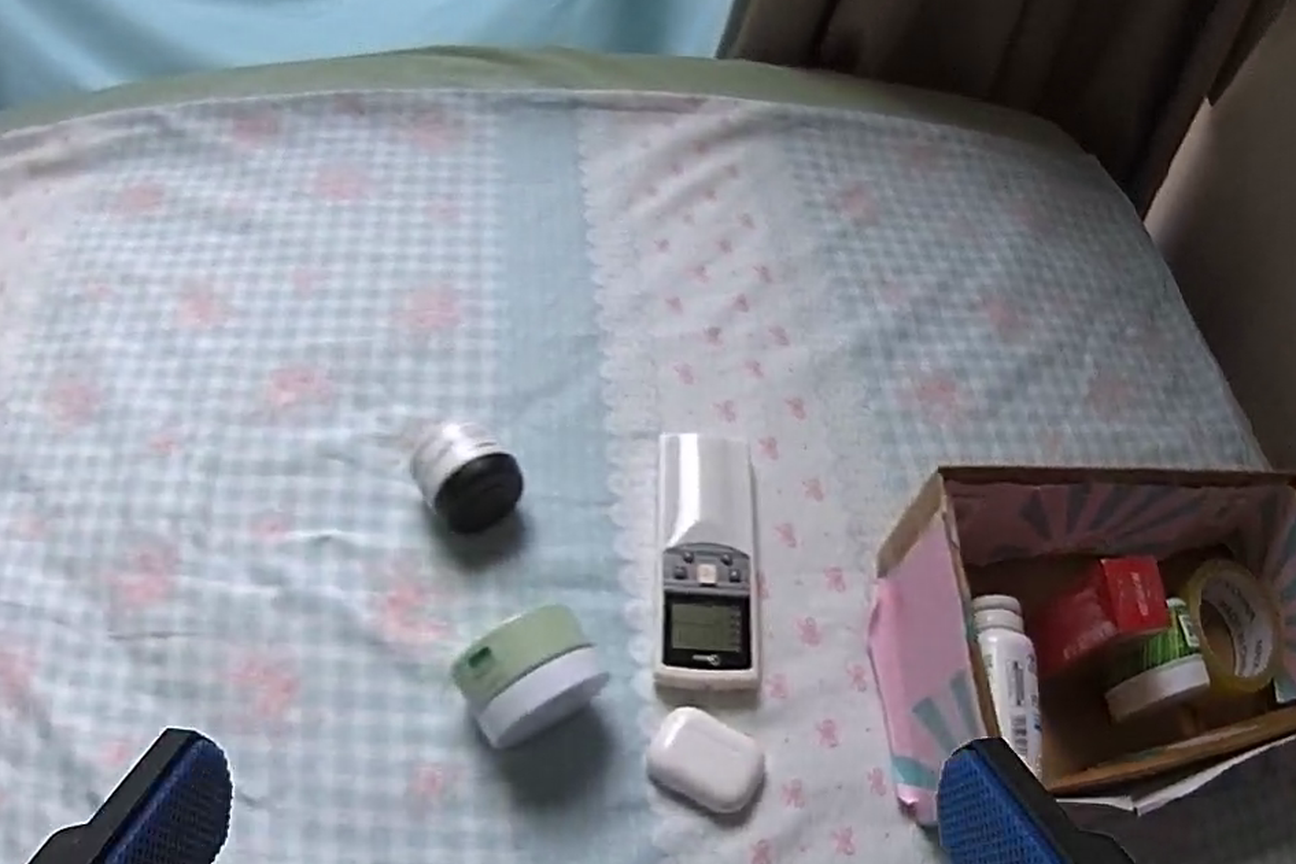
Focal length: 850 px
Prompt: After a horizontal flip of the picture, would the small black-capped jar at (x=466, y=479) sit further to the left or right than the white remote?
Response: right

Prompt: Swiping on a touchscreen showing this image from the white remote straight over to the small black-capped jar at (x=466, y=479), would the swipe go left or right?
Response: left

Prompt: A caption banner slides in from one edge of the photo. From which edge, bottom or top, must it come to cover the small black-capped jar at (x=466, y=479) before the pale green jar at (x=528, y=674)?
Response: top

